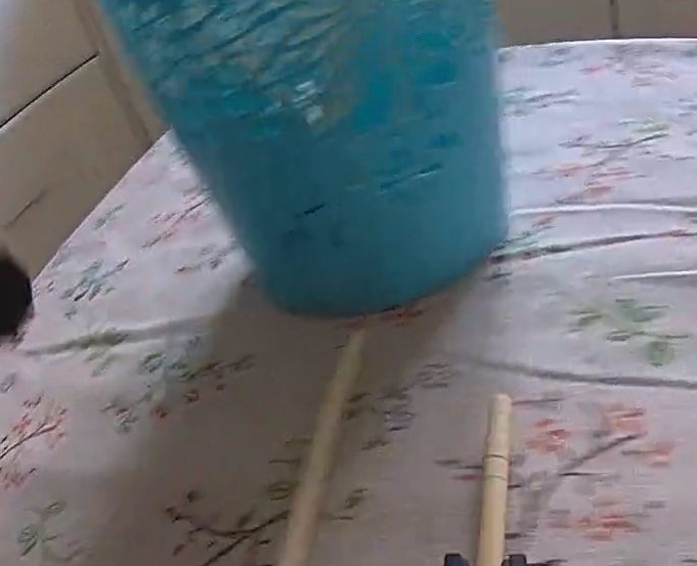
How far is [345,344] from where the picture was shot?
203 mm

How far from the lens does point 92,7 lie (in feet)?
4.405

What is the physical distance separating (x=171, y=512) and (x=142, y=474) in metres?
0.022

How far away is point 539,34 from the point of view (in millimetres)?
1089

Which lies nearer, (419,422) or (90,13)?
(419,422)

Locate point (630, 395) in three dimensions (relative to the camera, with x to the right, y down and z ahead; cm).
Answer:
(7.3, 2.8, 15.0)

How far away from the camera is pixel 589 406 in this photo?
152 mm

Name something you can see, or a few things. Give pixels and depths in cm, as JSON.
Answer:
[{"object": "chopstick", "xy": [488, 485], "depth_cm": 14.1}]

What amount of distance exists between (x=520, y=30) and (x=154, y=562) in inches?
45.26

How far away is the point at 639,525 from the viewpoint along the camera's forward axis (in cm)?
12.0

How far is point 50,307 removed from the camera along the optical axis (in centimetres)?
29.8

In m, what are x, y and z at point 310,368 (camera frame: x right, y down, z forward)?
(-0.012, 0.027, 0.198)

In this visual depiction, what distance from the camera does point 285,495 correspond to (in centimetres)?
16.1

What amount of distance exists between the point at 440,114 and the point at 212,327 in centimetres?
11.5

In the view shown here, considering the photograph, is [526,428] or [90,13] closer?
[526,428]

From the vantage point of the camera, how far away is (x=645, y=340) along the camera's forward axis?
16.3 cm

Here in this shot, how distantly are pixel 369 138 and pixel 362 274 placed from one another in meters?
0.047

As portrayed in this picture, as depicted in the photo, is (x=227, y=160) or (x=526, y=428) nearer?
(x=526, y=428)
